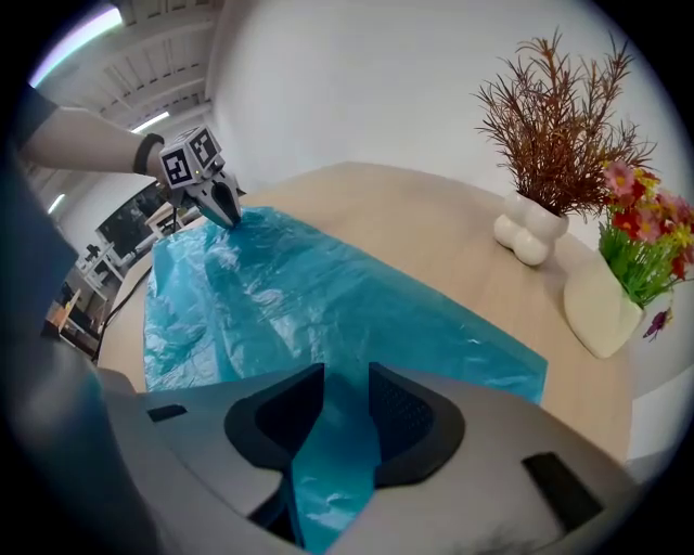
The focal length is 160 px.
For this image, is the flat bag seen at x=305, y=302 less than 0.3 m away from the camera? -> yes
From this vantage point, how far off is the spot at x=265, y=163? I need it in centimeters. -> 143
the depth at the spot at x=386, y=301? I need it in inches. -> 6
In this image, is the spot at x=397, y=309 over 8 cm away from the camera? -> yes
